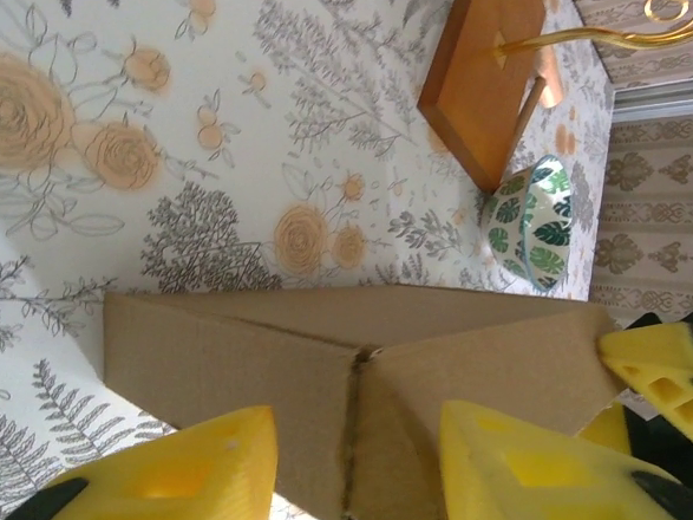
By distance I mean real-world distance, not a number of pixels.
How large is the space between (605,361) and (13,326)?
24.1 centimetres

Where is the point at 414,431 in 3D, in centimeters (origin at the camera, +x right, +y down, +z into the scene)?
(1.5, 3.7, 9.8)

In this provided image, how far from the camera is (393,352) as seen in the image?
104mm

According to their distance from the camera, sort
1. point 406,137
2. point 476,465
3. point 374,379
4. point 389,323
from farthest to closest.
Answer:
point 406,137, point 389,323, point 374,379, point 476,465

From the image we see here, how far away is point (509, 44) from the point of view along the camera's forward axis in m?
0.39

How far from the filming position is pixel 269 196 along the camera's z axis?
0.818 feet

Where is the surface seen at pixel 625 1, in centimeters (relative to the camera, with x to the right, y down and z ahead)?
(35.3, -32.7, 57.2)

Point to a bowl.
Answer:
(533, 228)

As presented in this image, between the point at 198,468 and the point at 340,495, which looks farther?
the point at 340,495

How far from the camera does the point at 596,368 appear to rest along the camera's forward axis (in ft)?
0.63

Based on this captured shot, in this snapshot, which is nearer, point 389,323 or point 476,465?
point 476,465

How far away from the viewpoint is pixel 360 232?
306 mm

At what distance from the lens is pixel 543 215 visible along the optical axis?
458 millimetres

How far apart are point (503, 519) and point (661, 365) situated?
17.2 centimetres

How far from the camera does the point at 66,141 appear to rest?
17.6cm

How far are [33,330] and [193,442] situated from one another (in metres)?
0.14

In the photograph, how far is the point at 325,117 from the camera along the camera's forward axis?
0.28 metres

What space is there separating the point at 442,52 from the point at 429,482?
1.092 ft
